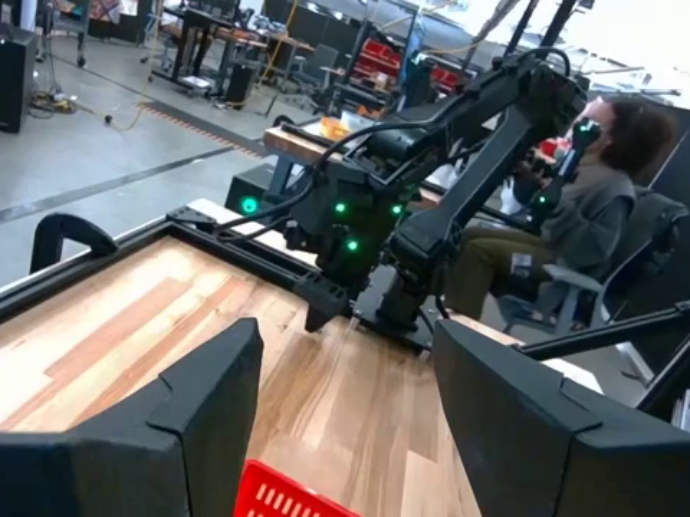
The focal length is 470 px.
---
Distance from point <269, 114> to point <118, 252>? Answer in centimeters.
~552.3 cm
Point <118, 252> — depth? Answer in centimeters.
~56.9 cm
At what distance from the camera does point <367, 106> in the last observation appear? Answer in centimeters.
~299.6 cm
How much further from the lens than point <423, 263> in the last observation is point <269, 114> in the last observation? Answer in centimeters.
~513.4 cm
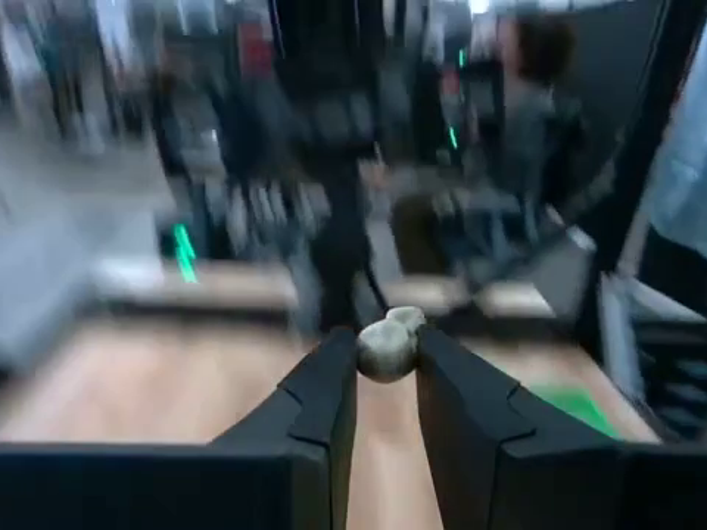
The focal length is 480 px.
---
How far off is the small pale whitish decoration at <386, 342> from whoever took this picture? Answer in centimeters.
~10.6 cm
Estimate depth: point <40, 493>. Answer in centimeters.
~3.4 cm
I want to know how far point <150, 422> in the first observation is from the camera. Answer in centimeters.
~5.8 cm
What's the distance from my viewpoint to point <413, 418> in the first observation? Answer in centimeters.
~53.8 cm
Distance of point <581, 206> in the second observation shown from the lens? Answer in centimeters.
~61.8 cm
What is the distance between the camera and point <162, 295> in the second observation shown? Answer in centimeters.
~71.9 cm
